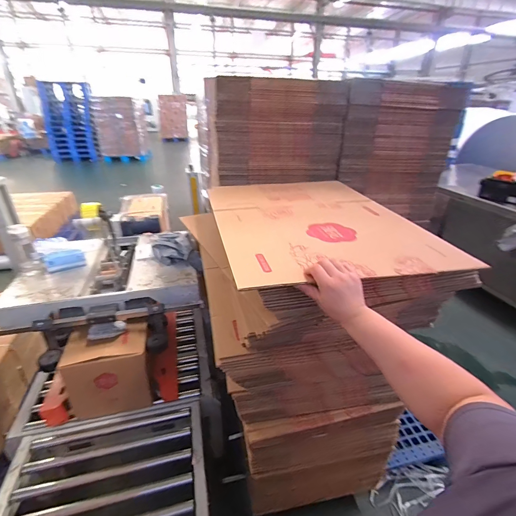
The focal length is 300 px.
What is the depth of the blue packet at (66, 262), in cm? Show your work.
Opposite edges: (43, 264), (85, 256)
Real span ~ 17.1 cm
Apparent span = sqrt((85 - 43)**2 + (264 - 256)**2) = 43 px
Depth = focal length * real span / apparent span = 300 * 17.1 / 43 = 119.3 cm
